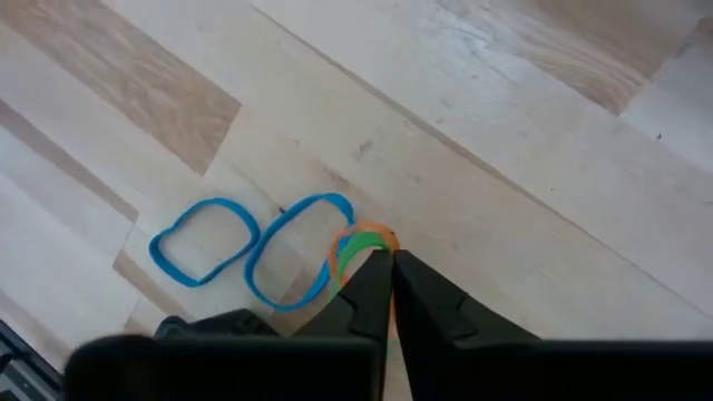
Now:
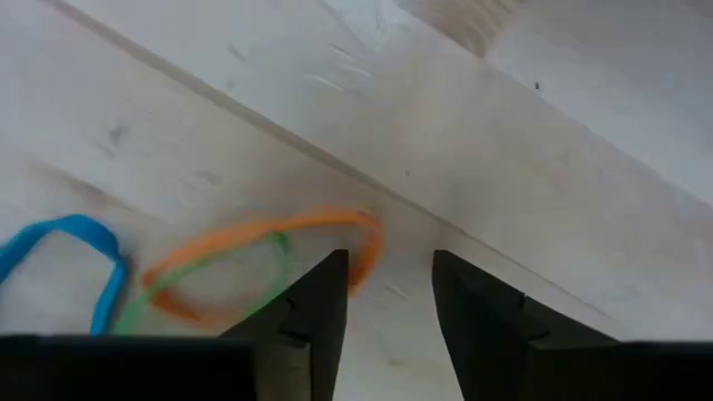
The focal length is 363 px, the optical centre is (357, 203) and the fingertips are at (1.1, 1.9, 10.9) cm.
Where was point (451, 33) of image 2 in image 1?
[595, 99]
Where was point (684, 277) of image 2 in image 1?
out of view
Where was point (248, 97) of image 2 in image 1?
[449, 131]
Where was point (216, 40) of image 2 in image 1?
[432, 94]
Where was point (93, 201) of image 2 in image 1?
[344, 185]
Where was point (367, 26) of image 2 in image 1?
[532, 91]
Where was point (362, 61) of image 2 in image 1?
[529, 114]
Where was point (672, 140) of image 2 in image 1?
out of view
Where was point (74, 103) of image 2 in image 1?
[343, 127]
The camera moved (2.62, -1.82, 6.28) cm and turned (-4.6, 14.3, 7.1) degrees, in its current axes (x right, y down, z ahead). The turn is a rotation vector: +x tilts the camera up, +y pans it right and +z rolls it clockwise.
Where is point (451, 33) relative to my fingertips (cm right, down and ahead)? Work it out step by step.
In image 1: (595, 99)
Lens distortion: small
With the camera's turn undone = (595, 99) rotated by (4.6, -14.3, -7.1) degrees = (472, 59)
Shift in y = 59 − 33 = 26 px
Pixels from centre = 59 − 203 = -144 px
Depth = (focal length × move down − pixels from centre × move ahead) / shift = (363 × (-1.82) − (-144) × 6.28) / 26 = (-660.66 − (-904.32)) / 26 = 243.66 / 26 = 9.4 cm
Right of the camera = (x − centre x) × depth / focal length = (451 − 357) × 9.4 / 363 = 2.4 cm
Down from the camera = (y − centre y) × depth / focal length = (33 − 203) × 9.4 / 363 = -4.4 cm
Offset = (right, down, depth) − fingertips = (2.4, -4.4, 9.4) − (1.1, 1.9, 10.9) = (1.3, -6.3, -1.5) cm
If I closed now, would that point be between the fingertips? no
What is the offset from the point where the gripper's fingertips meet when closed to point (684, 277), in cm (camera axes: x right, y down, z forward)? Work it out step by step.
In image 1: out of view, so can't triangulate
Estimated depth ≈ 11.4 cm
Right of the camera ≈ 10.4 cm
Down from the camera ≈ 2.4 cm
Offset = (right, down, depth) − fingertips = (10.4, 2.4, 11.4) − (1.1, 1.9, 10.9) = (9.3, 0.5, 0.5) cm
If I closed now, would that point be between the fingertips? no
